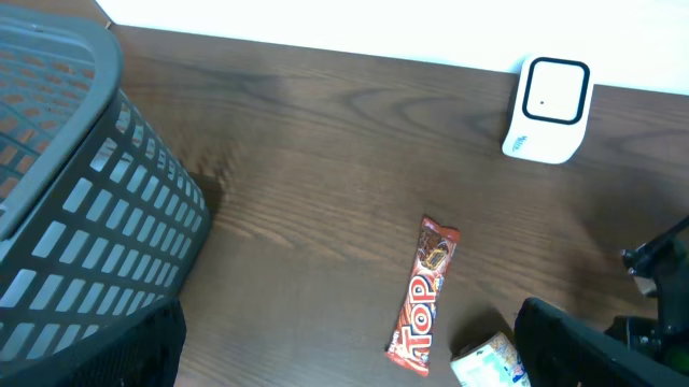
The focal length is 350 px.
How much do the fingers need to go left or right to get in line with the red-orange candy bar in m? Right by 0.117 m
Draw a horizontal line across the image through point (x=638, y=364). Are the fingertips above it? Yes
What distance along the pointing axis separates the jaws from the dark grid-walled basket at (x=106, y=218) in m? Approx. 0.185 m
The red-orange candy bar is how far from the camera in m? Approx. 0.447 m
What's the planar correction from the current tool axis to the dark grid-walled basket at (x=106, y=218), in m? Left by 0.205 m, down by 0.077 m
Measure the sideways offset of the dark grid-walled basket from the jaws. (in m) Left by 0.205 m
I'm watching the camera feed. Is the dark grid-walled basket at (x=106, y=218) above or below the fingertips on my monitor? Above
